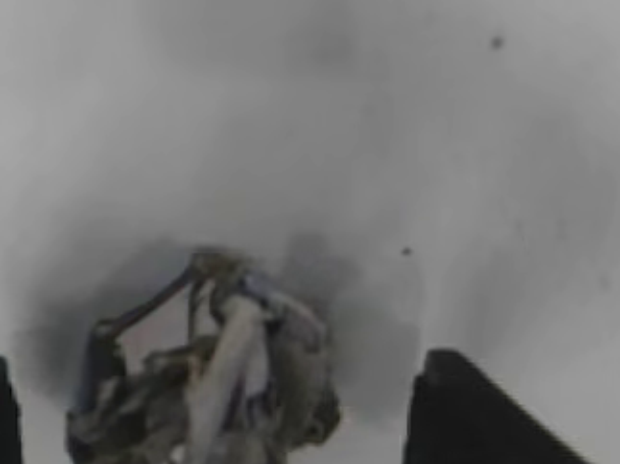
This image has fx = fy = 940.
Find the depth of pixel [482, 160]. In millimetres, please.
About 115 mm
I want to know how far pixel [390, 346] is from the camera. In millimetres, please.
About 127 mm
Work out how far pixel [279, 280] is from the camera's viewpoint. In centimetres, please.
About 12.1 cm
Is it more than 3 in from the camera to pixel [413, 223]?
Yep
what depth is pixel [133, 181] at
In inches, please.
About 4.4 in
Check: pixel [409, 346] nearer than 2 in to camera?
Nope
